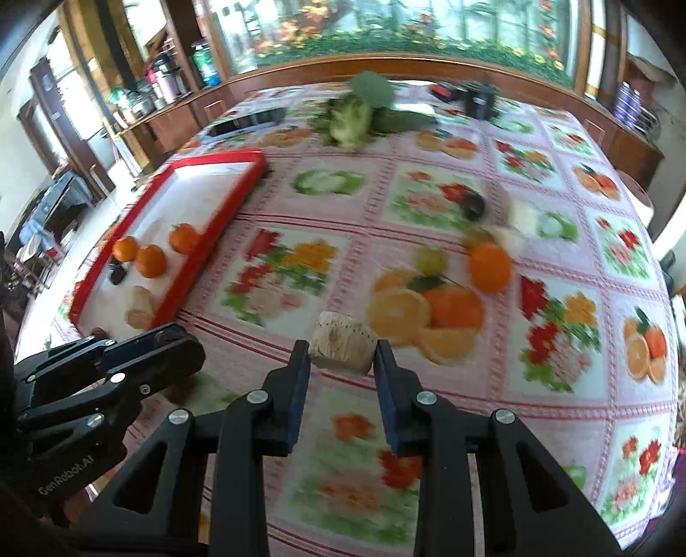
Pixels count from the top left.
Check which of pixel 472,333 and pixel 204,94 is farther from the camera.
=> pixel 204,94
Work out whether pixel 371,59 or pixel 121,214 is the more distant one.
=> pixel 371,59
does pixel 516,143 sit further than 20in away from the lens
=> no
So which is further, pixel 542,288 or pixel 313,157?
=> pixel 313,157
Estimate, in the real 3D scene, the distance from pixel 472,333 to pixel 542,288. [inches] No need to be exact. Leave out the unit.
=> 3
